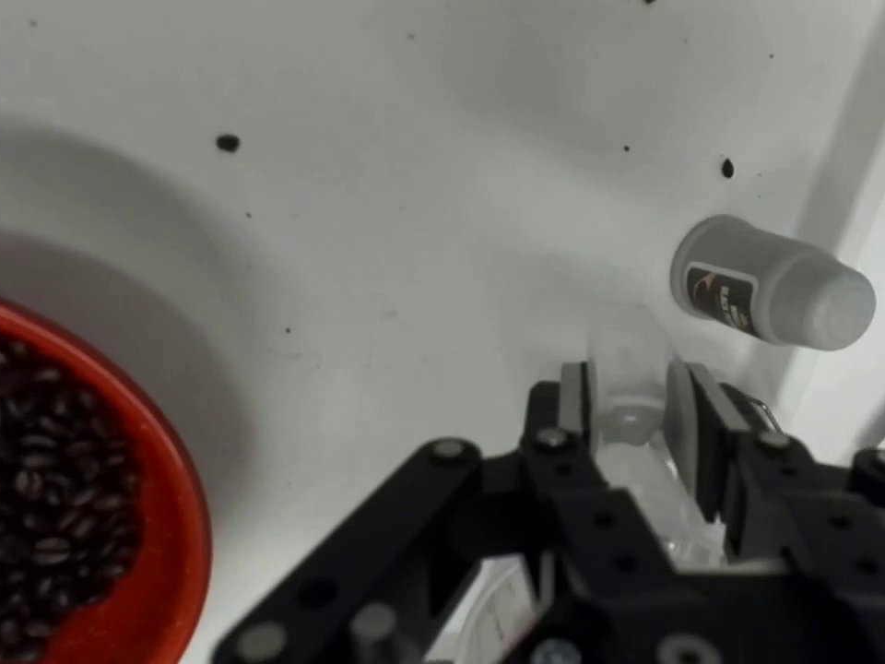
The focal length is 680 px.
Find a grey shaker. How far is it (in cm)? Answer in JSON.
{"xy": [771, 282], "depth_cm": 22.9}
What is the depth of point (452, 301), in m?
0.26
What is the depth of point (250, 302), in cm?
23.0
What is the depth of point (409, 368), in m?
0.26
